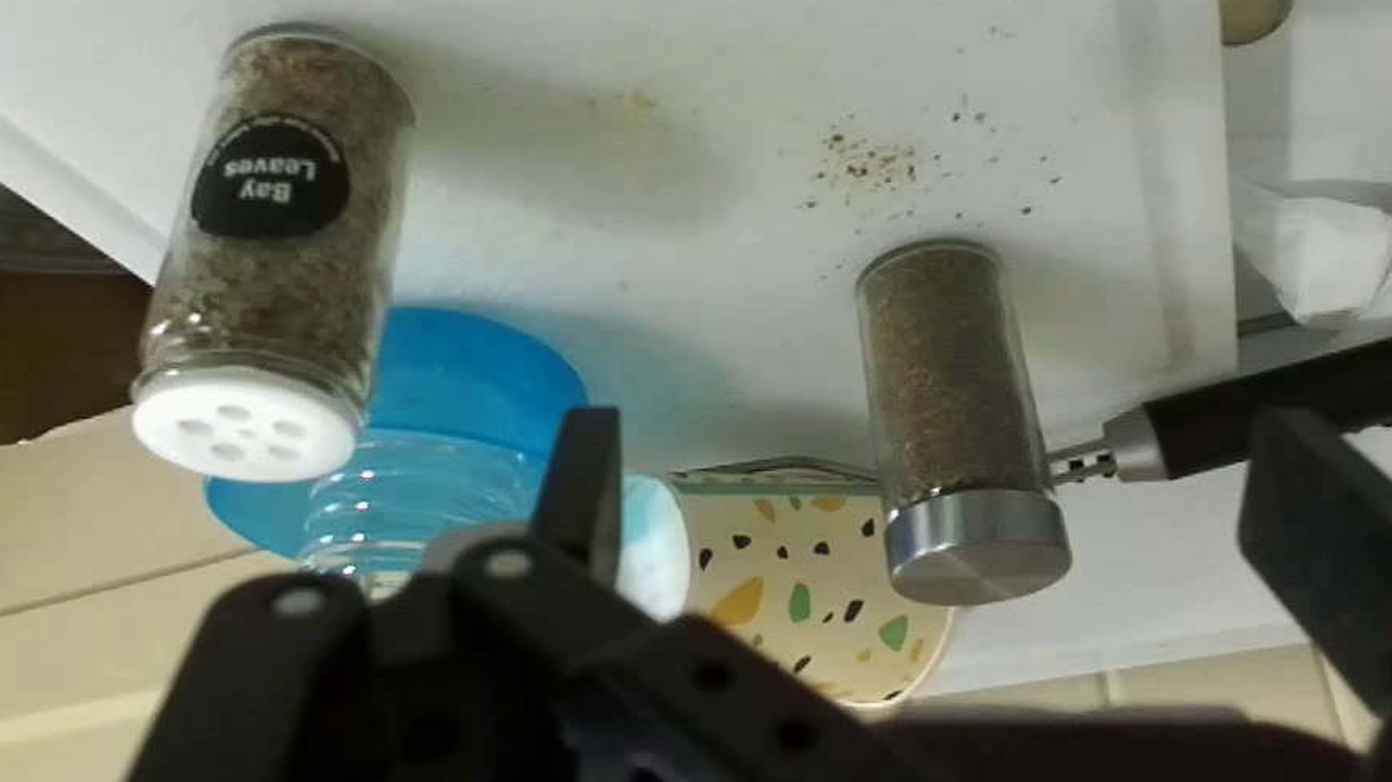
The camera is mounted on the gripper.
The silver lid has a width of 4.2 cm.
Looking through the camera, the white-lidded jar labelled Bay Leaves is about 21.6 cm away.
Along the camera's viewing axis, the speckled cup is 36.3 cm out.
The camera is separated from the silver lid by 27.5 cm.
